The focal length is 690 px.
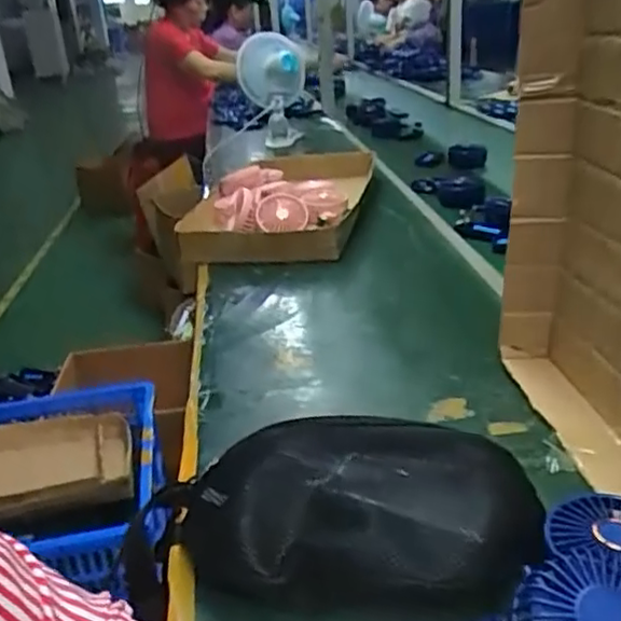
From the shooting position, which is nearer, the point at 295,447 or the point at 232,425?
the point at 295,447

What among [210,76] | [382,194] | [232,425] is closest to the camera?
[232,425]

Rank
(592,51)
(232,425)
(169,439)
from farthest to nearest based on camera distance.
(169,439) → (232,425) → (592,51)

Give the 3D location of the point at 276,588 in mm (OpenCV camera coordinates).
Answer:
(-25, 200, 498)

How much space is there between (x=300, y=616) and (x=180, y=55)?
7.631 feet

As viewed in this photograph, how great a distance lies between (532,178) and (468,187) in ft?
1.916

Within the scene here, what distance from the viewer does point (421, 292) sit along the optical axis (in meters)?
0.946

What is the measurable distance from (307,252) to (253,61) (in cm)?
99.7

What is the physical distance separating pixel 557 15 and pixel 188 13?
1.952m

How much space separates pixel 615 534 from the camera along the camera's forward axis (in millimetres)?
470

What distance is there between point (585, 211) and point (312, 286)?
43.8cm

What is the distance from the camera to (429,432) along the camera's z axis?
0.525 meters

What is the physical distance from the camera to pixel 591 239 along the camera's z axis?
0.637 meters

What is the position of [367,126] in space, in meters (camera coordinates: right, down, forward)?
(0.155, -0.504, 1.889)

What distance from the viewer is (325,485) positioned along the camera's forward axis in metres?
0.530

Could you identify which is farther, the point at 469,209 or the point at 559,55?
the point at 469,209

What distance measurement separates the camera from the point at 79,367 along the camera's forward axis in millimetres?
1707

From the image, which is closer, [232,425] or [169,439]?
[232,425]

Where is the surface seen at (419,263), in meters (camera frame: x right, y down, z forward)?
(0.163, -0.070, 1.029)

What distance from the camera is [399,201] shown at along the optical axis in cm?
124.0

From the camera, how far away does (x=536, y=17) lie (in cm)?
68.0

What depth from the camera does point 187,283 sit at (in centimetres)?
203.9

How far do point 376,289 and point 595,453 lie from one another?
42.2 centimetres
